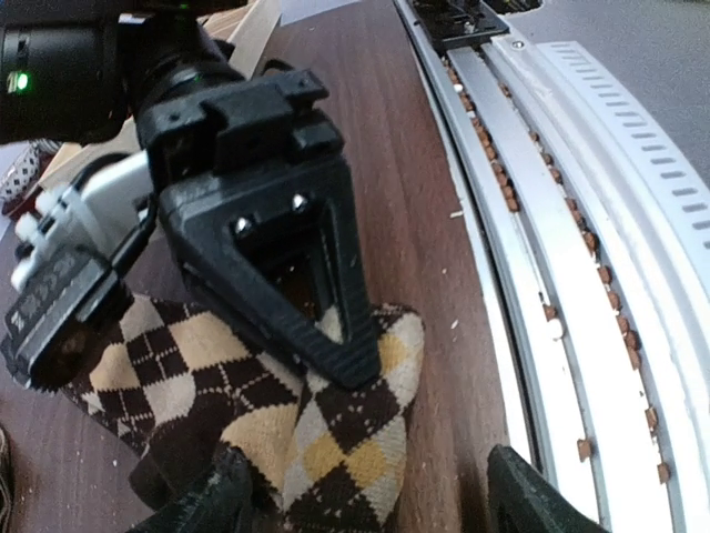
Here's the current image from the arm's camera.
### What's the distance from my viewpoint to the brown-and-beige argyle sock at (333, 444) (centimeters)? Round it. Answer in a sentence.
The z-distance from the camera to the brown-and-beige argyle sock at (333, 444) is 10 cm.

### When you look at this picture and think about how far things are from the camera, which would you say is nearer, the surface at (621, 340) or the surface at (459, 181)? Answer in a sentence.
Measured from the camera, the closer of the surface at (621, 340) and the surface at (459, 181) is the surface at (621, 340).

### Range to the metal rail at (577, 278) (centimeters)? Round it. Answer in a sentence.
The metal rail at (577, 278) appears at a camera distance of 14 cm.

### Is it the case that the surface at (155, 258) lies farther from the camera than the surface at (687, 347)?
Yes

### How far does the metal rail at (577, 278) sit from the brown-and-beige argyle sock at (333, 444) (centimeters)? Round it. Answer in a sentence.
From the brown-and-beige argyle sock at (333, 444) to the metal rail at (577, 278) it is 12 cm.

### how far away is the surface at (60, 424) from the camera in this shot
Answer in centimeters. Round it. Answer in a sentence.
In camera coordinates, the surface at (60, 424) has a depth of 18 cm.

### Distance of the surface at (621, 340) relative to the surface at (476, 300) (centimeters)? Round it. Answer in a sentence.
The direct distance between the surface at (476, 300) and the surface at (621, 340) works out to 6 cm.

